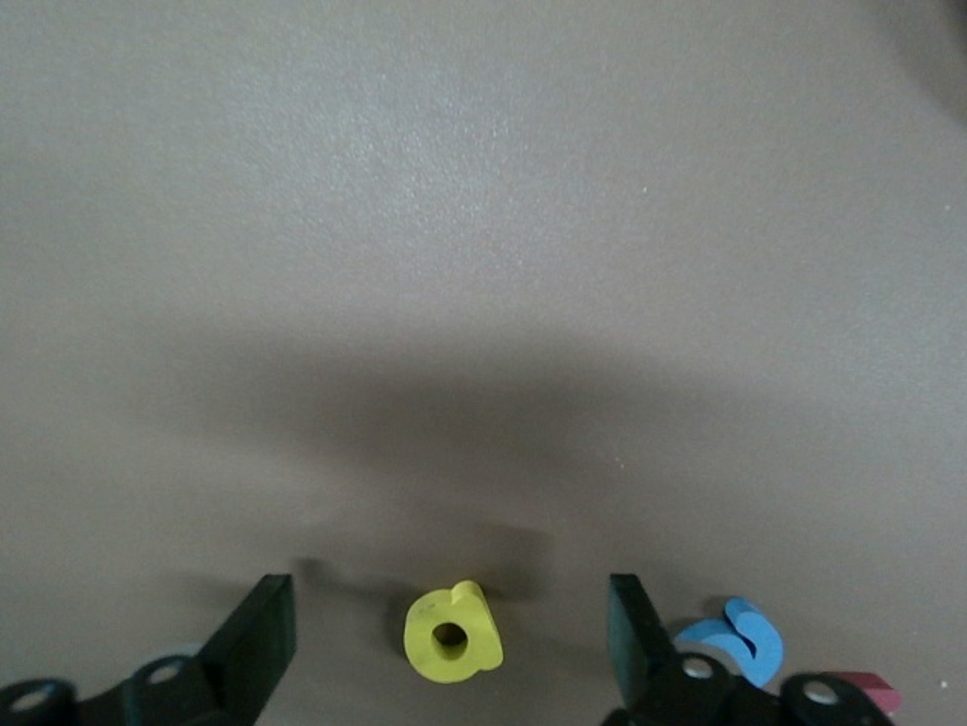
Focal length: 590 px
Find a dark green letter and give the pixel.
dark green letter not found

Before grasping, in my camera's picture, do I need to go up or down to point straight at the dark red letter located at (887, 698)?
down

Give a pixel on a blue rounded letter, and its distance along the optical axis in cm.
(733, 643), 16.6cm

